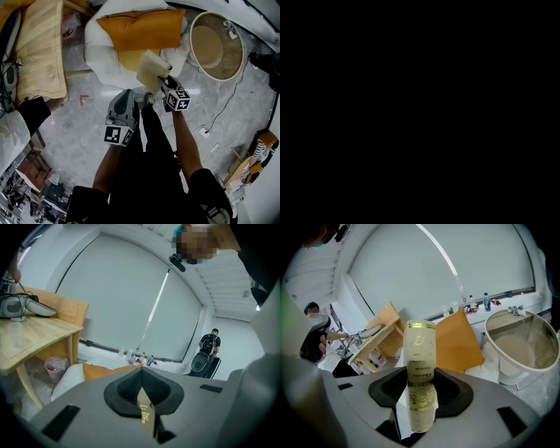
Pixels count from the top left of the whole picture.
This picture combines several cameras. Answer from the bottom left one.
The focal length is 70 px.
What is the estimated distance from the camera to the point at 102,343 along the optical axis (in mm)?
975

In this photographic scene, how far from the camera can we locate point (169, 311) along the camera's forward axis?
129.1 cm

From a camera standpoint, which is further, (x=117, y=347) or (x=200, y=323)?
(x=200, y=323)

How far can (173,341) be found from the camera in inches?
60.64

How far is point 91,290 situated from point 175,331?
1.849 metres

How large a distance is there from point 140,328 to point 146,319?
0.191 meters

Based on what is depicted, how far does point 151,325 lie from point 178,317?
31.03 inches

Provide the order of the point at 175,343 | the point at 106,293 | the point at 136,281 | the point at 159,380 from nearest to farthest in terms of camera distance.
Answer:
the point at 159,380 < the point at 106,293 < the point at 136,281 < the point at 175,343

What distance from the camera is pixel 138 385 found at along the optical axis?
9.4cm

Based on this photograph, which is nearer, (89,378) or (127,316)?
(89,378)

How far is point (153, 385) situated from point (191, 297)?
7.663 ft

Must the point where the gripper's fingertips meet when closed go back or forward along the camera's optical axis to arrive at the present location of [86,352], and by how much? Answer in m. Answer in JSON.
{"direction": "forward", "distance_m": 0.639}

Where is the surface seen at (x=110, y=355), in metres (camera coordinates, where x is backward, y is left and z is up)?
(-0.976, 0.485, -0.320)

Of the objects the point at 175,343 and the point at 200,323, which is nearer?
the point at 175,343

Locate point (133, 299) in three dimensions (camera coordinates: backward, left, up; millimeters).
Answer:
(-987, 118, 573)

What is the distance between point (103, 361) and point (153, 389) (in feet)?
2.147

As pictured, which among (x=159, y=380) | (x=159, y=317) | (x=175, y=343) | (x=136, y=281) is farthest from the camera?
(x=175, y=343)

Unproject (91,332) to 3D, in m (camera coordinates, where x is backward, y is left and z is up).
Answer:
(-0.875, 0.753, 0.048)

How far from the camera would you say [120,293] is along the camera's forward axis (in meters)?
0.899

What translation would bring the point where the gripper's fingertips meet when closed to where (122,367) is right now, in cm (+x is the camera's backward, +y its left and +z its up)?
(-40.4, 16.2, -21.9)

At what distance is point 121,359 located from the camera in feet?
3.307

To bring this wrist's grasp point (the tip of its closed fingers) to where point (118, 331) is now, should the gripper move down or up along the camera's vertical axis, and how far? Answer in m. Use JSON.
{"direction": "up", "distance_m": 0.118}

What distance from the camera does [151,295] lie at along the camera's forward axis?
3.531ft

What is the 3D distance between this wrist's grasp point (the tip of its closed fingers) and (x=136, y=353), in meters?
1.173

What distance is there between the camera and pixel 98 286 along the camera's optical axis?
75.0 centimetres

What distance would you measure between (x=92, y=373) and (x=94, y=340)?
69.5cm

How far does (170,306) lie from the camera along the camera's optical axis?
1278 mm
